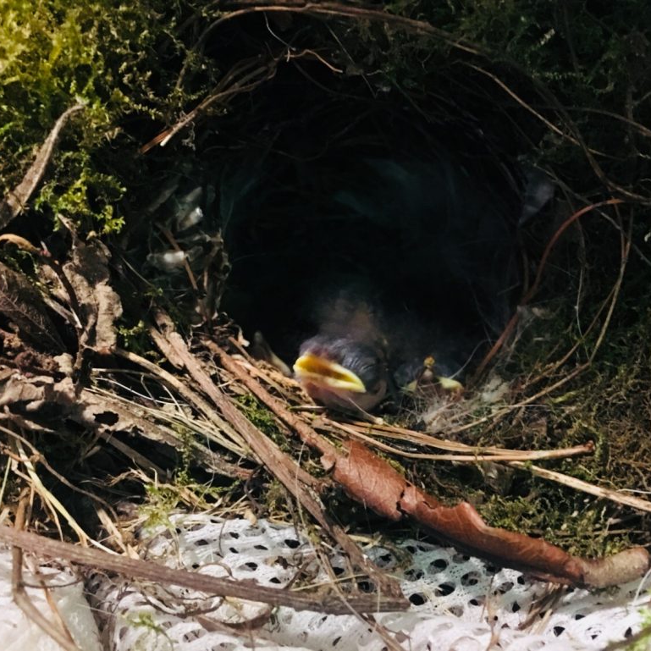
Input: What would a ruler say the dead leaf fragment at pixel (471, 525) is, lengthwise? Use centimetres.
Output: 6.0 centimetres
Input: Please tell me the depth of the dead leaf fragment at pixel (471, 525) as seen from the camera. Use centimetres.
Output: 17.2 centimetres
